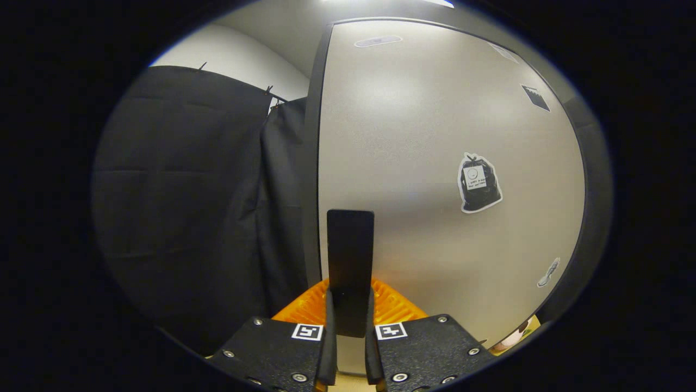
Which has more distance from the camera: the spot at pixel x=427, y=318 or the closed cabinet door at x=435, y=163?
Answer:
the closed cabinet door at x=435, y=163
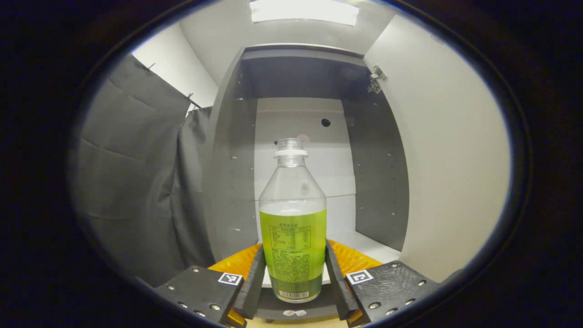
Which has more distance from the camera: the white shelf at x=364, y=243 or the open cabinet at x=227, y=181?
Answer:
the white shelf
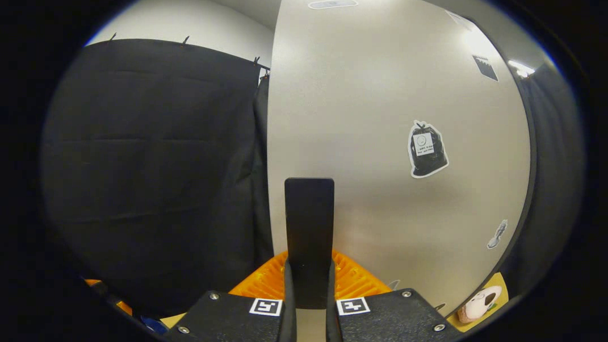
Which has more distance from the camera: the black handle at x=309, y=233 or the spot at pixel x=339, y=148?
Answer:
the spot at pixel x=339, y=148
